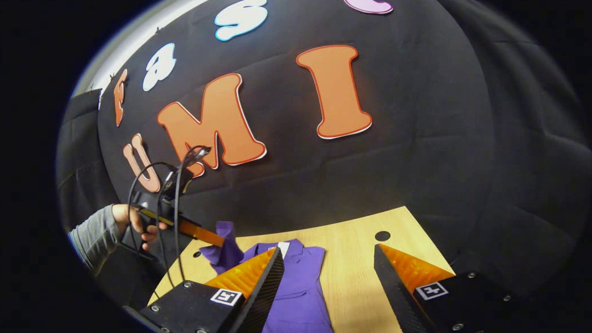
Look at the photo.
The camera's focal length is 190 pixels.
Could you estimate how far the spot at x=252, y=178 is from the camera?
0.573 m

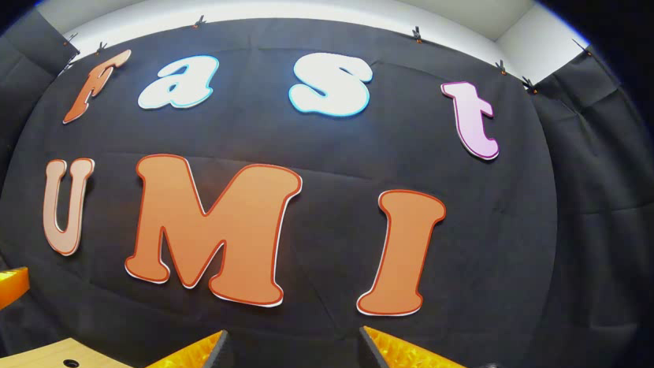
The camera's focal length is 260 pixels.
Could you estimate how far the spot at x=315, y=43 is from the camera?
0.613 m

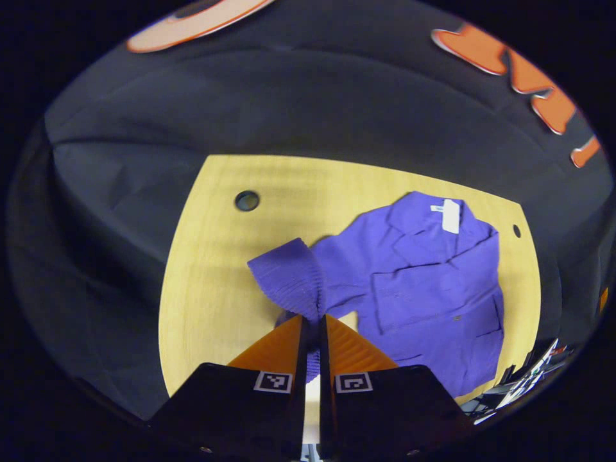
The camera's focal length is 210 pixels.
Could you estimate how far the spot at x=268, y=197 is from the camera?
0.434 m

